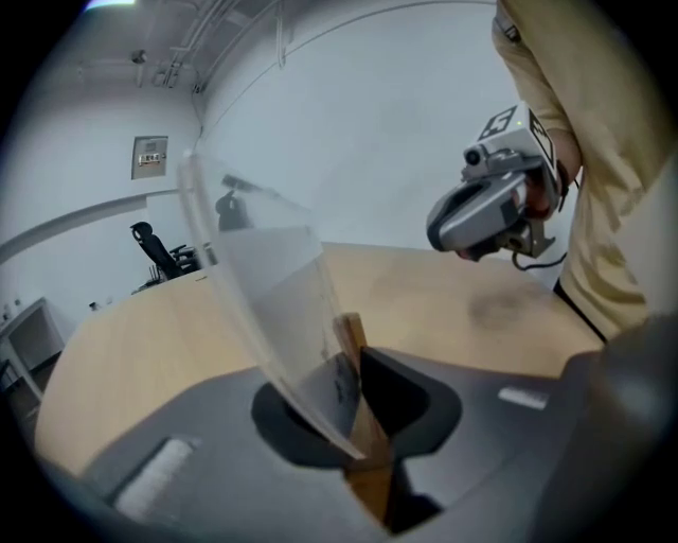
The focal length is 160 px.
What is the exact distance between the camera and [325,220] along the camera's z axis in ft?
2.62

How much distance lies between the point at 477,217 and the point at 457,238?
0.076 ft

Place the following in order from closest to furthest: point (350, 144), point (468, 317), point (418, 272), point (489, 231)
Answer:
1. point (489, 231)
2. point (468, 317)
3. point (418, 272)
4. point (350, 144)

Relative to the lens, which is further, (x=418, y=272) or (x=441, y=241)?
(x=418, y=272)

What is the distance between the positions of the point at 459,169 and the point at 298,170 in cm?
77.7

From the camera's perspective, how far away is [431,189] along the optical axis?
1.725 ft

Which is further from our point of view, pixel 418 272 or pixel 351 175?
pixel 351 175

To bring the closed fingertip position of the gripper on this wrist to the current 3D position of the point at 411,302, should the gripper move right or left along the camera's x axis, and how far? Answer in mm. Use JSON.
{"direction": "right", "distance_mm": 144}

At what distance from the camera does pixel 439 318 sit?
292 mm

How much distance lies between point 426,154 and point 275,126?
0.92 m

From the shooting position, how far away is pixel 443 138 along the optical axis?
440mm

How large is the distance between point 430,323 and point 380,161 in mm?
629

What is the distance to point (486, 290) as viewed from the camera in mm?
332

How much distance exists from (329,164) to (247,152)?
0.82 metres

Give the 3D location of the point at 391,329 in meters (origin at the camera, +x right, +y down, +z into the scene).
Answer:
(0.089, 0.115, 0.291)

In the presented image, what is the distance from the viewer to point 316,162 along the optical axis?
725 mm

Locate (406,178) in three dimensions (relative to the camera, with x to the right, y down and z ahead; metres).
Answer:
(0.239, -0.357, 0.559)

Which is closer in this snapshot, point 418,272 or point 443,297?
point 443,297

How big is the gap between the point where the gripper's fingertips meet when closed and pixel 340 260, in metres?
0.51

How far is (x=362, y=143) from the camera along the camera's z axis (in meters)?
0.59

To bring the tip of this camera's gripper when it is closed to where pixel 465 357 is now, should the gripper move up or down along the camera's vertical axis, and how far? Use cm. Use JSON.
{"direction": "down", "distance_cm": 9.0}

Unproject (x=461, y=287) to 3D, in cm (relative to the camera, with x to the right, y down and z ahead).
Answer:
(29.8, 4.8, 35.8)

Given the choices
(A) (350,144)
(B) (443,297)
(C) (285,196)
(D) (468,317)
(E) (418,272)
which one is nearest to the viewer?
(D) (468,317)

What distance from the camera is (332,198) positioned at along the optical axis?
74.5 cm

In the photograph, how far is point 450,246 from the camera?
117 mm

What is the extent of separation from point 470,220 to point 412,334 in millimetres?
233

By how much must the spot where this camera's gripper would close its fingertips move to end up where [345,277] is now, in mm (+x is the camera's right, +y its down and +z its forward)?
(-6, -29, 381)
